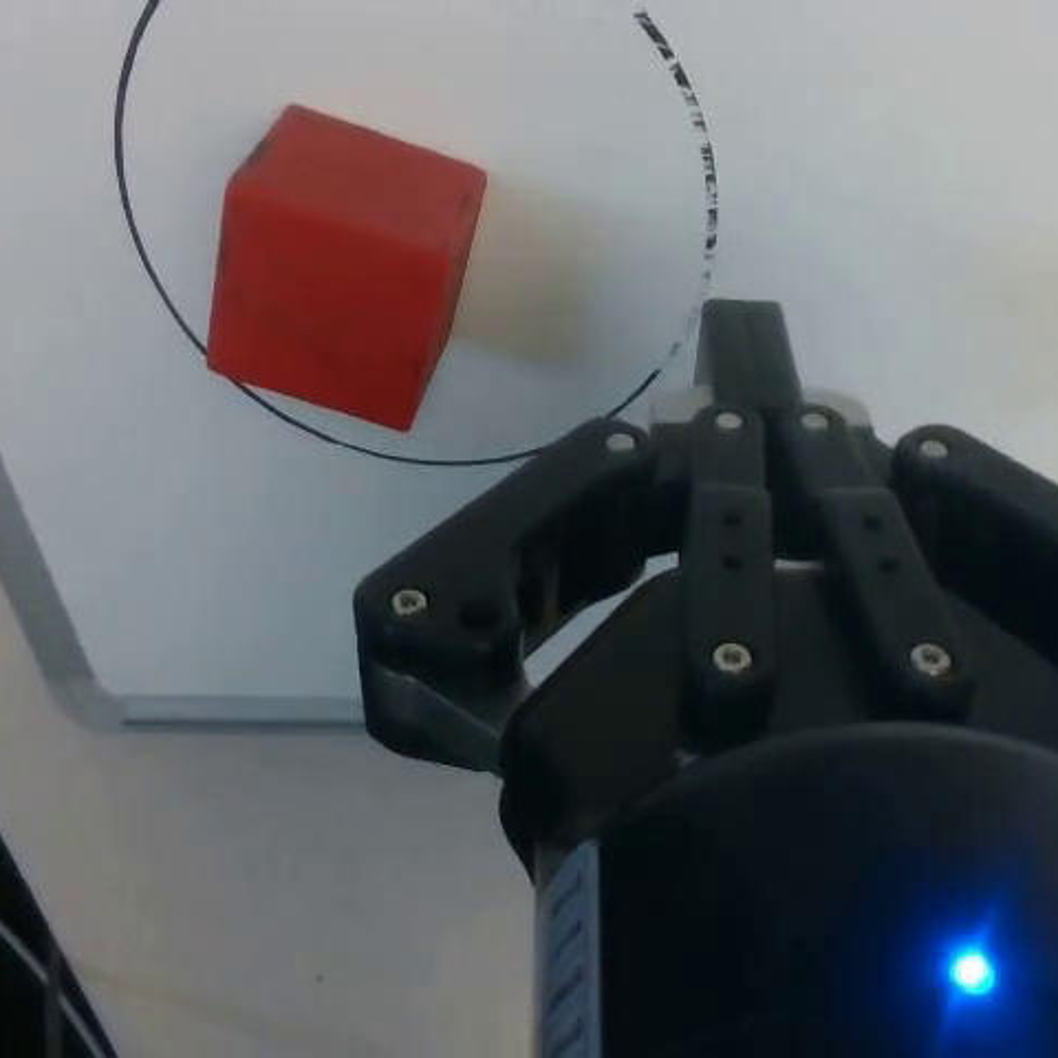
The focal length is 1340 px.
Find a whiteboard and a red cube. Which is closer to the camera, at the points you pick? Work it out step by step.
Whiteboard: pixel (1006, 208), depth ≈ 31.9 cm
Red cube: pixel (349, 221), depth ≈ 28.0 cm
Compare the depths: 28.0 < 31.9
Closer: red cube
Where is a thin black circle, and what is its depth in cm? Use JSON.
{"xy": [706, 153], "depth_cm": 31.9}
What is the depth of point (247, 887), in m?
0.535
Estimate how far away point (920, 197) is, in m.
0.319
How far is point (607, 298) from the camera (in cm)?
34.5
